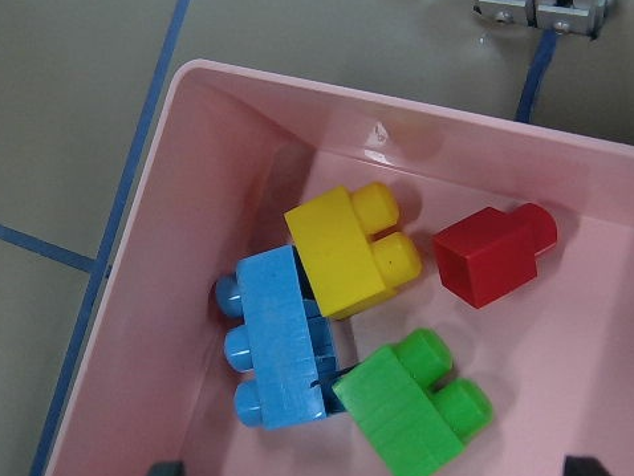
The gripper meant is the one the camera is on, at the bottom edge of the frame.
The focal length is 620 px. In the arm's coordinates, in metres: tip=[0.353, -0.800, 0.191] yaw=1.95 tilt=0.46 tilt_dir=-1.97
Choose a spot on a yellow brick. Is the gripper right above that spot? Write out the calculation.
Yellow brick: at (348, 251)
Going straight down, the gripper lands at: (454, 427)
Gap right in the picture ~ -0.050 m
Gap up in the picture ~ 0.090 m
Picture right, in the arm's axes = (cos(yaw), sin(yaw)) = (cos(1.95), sin(1.95)) = (-0.370, 0.929)
Picture up, in the arm's axes = (-sin(yaw), cos(yaw)) = (-0.929, -0.370)
Move = gap right * picture right + gap up * picture up = -0.050 * (-0.370, 0.929) + 0.090 * (-0.929, -0.370) = (-0.065, -0.080) m
Goal = tip + move = (0.353, -0.800) + (-0.065, -0.080) = (0.288, -0.880) m
Distance to move = sqrt((-0.065)**2 + (-0.080)**2) = 0.103 m
Lined up (within 0.02 m)? 0.103 >= 0.02, so no
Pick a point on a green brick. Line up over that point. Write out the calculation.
Green brick: at (409, 413)
Going straight down, the gripper lands at: (454, 427)
Gap right in the picture ~ -0.022 m
Gap up in the picture ~ 0.007 m
Picture right, in the arm's axes = (cos(yaw), sin(yaw)) = (cos(1.95), sin(1.95)) = (-0.370, 0.929)
Picture up, in the arm's axes = (-sin(yaw), cos(yaw)) = (-0.929, -0.370)
Move = gap right * picture right + gap up * picture up = -0.022 * (-0.370, 0.929) + 0.007 * (-0.929, -0.370) = (0.002, -0.023) m
Goal = tip + move = (0.353, -0.800) + (0.002, -0.023) = (0.355, -0.823) m
Distance to move = sqrt(0.002**2 + (-0.023)**2) = 0.023 m
Lined up before the move (within 0.02 m)? 0.023 >= 0.02, so no
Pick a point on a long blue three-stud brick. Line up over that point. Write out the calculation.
Long blue three-stud brick: at (280, 337)
Going straight down, the gripper lands at: (454, 427)
Gap right in the picture ~ -0.090 m
Gap up in the picture ~ 0.047 m
Picture right, in the arm's axes = (cos(yaw), sin(yaw)) = (cos(1.95), sin(1.95)) = (-0.370, 0.929)
Picture up, in the arm's axes = (-sin(yaw), cos(yaw)) = (-0.929, -0.370)
Move = gap right * picture right + gap up * picture up = -0.090 * (-0.370, 0.929) + 0.047 * (-0.929, -0.370) = (-0.010, -0.101) m
Goal = tip + move = (0.353, -0.800) + (-0.010, -0.101) = (0.343, -0.901) m
Distance to move = sqrt((-0.010)**2 + (-0.101)**2) = 0.101 m
Lined up before the move (within 0.02 m)? 0.101 >= 0.02, so no
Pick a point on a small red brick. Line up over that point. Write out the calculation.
Small red brick: at (492, 256)
Going straight down, the gripper lands at: (454, 427)
Gap right in the picture ~ 0.025 m
Gap up in the picture ~ 0.078 m
Picture right, in the arm's axes = (cos(yaw), sin(yaw)) = (cos(1.95), sin(1.95)) = (-0.370, 0.929)
Picture up, in the arm's axes = (-sin(yaw), cos(yaw)) = (-0.929, -0.370)
Move = gap right * picture right + gap up * picture up = 0.025 * (-0.370, 0.929) + 0.078 * (-0.929, -0.370) = (-0.082, -0.006) m
Goal = tip + move = (0.353, -0.800) + (-0.082, -0.006) = (0.271, -0.806) m
Distance to move = sqrt((-0.082)**2 + (-0.006)**2) = 0.082 m
Lined up before the move (within 0.02 m)? 0.082 >= 0.02, so no
